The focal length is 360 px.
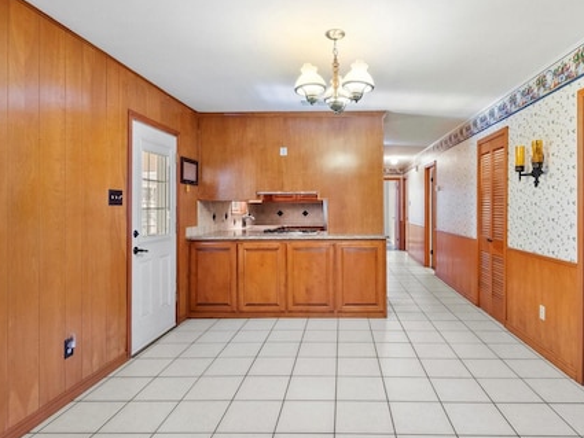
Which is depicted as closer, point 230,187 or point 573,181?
point 573,181

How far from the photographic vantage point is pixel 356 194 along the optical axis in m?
4.51

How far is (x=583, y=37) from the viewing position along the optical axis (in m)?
2.28

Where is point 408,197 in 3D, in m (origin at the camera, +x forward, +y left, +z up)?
(9.09, -3.07, 0.57)

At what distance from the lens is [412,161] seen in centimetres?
842

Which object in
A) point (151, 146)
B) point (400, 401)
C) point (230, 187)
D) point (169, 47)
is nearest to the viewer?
point (400, 401)

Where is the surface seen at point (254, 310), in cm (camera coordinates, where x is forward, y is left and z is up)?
(436, 40, -108)

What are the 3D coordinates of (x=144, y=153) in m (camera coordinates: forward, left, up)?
(3.57, 1.34, 0.62)

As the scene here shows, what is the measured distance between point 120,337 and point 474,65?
12.2 feet

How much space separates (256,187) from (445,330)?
2.77 meters

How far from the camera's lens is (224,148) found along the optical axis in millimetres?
4694

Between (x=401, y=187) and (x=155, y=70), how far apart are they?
770cm

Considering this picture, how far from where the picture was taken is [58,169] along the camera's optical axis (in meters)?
2.53

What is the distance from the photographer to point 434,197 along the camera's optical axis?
6484mm

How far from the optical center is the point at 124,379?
2944 millimetres

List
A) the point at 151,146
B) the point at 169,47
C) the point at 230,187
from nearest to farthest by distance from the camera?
the point at 169,47 < the point at 151,146 < the point at 230,187

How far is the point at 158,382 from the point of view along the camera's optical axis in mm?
2861

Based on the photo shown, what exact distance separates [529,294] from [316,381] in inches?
83.0

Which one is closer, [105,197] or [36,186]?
[36,186]

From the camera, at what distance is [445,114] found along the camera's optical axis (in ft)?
14.6

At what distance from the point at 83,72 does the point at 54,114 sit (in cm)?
44

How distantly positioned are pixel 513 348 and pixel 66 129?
3946 millimetres

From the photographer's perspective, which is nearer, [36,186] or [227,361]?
[36,186]
